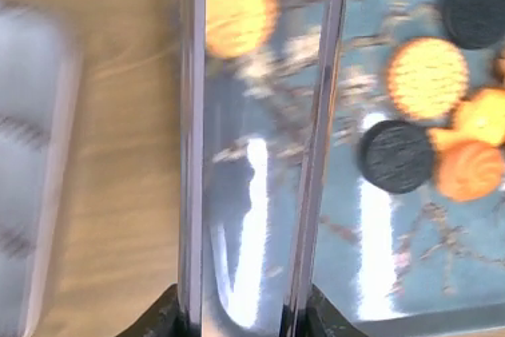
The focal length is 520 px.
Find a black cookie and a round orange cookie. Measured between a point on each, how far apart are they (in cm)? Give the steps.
Black cookie: at (397, 154), depth ≈ 32.0 cm
Round orange cookie: at (426, 74), depth ≈ 31.4 cm
Offset across the image ≈ 5.0 cm
Depth offset = 32.0 - 31.4 = 0.6 cm
Total distance = √(offset across the image² + depth offset²) = √(5.0² + 0.6²) = 5.0 cm
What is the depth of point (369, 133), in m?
0.328
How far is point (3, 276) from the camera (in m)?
0.311
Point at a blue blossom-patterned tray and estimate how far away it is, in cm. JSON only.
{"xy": [414, 265], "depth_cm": 35.3}
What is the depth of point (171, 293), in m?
0.133
